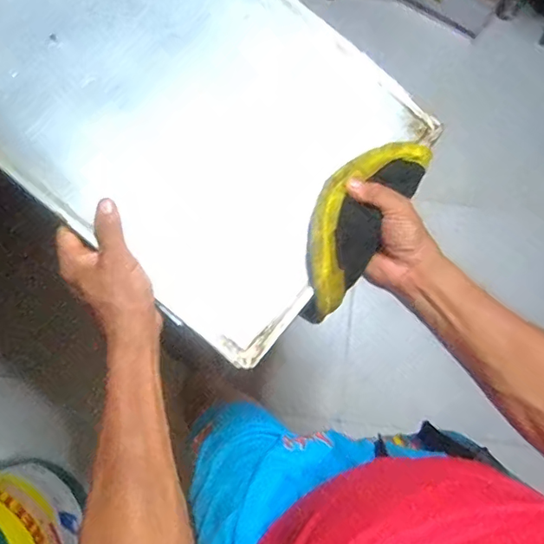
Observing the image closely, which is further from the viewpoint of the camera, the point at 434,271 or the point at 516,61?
the point at 516,61

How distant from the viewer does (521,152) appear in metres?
1.684

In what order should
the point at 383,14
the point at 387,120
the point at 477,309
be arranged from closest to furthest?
the point at 477,309, the point at 387,120, the point at 383,14

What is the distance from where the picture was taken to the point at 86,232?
470mm

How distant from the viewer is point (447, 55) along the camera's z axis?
5.139ft

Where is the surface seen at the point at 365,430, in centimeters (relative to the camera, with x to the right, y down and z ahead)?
(22.7, 38.4, 125.8)

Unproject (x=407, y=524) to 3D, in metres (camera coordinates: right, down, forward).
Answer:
(0.086, 0.160, 0.330)

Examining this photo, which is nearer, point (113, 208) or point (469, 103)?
point (113, 208)

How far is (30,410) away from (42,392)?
0.053m

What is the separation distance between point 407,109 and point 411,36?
1.187 metres

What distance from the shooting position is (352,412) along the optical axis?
1.268m

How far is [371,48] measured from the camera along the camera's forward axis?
1.665 m

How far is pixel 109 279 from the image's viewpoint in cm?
43.3

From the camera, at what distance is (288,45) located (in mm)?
564

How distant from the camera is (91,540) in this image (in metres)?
0.331

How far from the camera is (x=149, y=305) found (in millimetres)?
450

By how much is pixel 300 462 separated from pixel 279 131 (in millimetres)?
378

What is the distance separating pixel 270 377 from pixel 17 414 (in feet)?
2.247

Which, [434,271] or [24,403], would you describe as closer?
[434,271]

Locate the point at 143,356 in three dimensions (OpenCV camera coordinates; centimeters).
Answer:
(-10.5, 6.9, 42.4)

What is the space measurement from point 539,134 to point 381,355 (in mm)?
899

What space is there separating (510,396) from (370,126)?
31.6 centimetres

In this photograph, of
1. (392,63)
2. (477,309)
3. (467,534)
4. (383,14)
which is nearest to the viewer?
(467,534)
